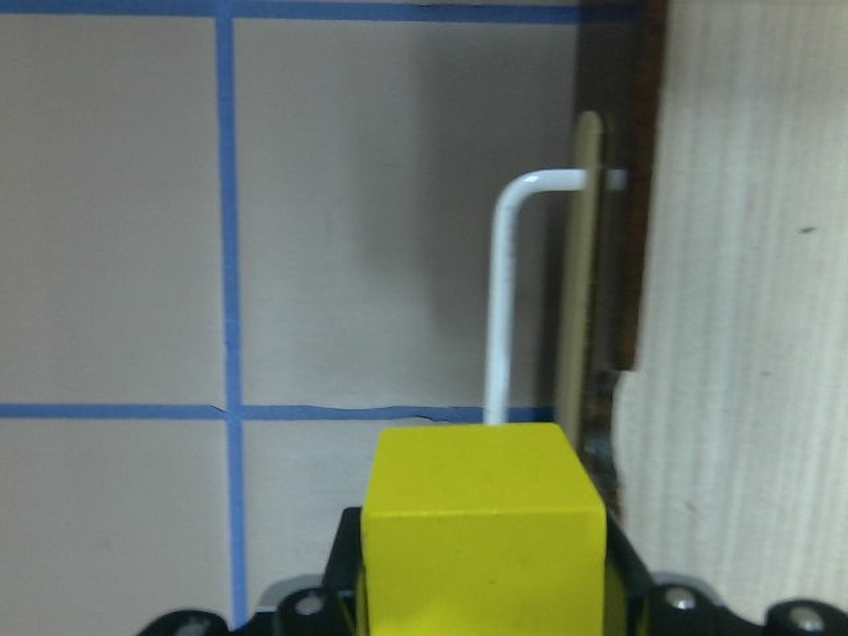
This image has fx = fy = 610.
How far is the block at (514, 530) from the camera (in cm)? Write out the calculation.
Physical size ≈ 5.0 cm
Edges: (362, 530), (604, 530)
Apparent size = 604 − 362 = 242 px
Depth = focal length × physical size ÷ apparent size = 610 × 5.0 ÷ 242 = 12.6 cm
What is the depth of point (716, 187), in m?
0.254
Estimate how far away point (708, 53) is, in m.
0.245
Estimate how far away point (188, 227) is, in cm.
36.9
